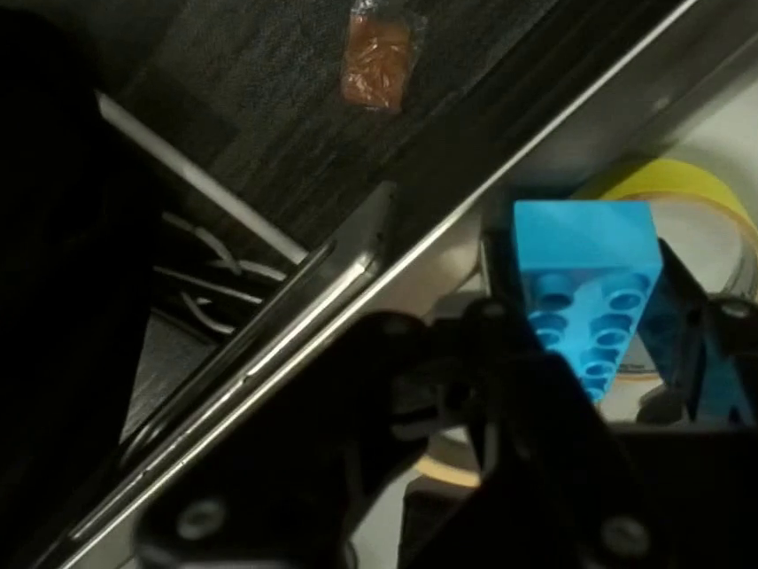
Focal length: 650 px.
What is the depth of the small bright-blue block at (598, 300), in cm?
15.6
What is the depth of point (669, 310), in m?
0.152
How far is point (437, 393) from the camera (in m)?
0.119
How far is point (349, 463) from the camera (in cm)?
10.3
